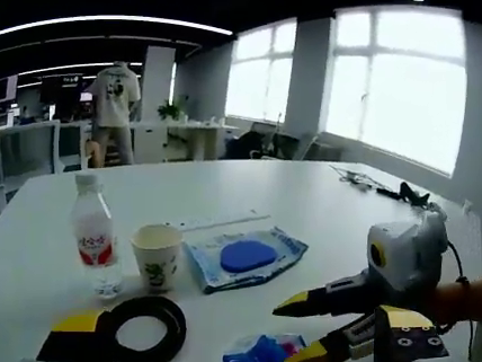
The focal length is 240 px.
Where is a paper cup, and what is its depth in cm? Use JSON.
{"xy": [155, 255], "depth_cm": 28.6}
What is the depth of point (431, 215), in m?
0.16
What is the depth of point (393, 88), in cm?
185.6
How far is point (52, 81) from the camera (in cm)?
204.4
